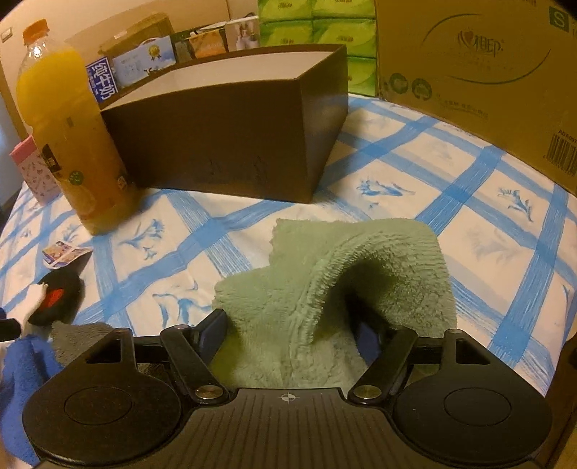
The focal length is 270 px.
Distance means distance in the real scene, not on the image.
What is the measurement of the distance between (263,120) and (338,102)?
0.519 ft

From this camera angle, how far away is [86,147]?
0.205m

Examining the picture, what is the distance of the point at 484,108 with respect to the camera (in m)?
0.278

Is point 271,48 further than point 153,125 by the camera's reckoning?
Yes

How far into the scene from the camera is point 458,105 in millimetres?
313

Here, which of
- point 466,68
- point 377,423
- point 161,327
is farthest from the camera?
point 466,68

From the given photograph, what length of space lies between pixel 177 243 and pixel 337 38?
18.66 inches

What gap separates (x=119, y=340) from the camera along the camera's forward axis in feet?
0.265

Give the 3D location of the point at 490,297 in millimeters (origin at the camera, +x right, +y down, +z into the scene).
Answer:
(151, 36, 158)

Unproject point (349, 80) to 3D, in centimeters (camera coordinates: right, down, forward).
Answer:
(12.1, -33.0, 44.7)

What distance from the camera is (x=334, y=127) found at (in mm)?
302

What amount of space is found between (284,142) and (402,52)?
0.335 meters

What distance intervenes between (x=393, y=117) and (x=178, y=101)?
0.319 m

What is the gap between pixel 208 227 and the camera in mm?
240

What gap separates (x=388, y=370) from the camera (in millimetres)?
71

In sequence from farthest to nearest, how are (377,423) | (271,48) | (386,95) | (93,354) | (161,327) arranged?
(386,95) > (271,48) > (161,327) > (93,354) > (377,423)

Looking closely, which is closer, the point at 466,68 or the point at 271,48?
the point at 466,68

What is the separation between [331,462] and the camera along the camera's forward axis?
0.130 ft

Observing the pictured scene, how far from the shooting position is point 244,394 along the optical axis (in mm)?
62

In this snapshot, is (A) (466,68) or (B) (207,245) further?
(A) (466,68)

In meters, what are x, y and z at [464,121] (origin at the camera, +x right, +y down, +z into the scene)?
(0.275, -0.200, 0.322)

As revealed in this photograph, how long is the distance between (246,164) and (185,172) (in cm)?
8.0

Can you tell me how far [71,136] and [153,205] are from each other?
0.423ft
